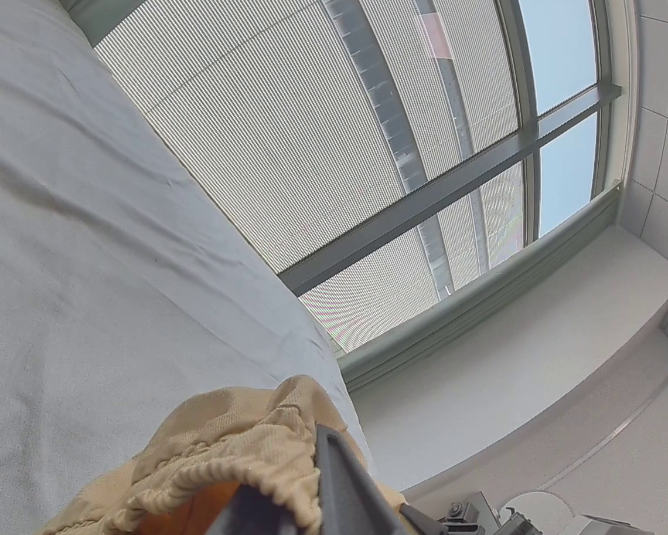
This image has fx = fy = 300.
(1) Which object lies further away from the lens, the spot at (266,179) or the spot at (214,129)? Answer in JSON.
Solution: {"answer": "spot at (266,179)"}
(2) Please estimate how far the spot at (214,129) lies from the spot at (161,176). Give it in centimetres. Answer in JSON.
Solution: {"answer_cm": 44.3}
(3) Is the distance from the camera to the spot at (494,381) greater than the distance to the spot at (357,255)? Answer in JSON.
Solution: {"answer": true}
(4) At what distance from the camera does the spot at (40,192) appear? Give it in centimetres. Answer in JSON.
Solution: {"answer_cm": 29.7}
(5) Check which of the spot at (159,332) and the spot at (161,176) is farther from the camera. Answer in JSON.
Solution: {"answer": "spot at (161,176)"}
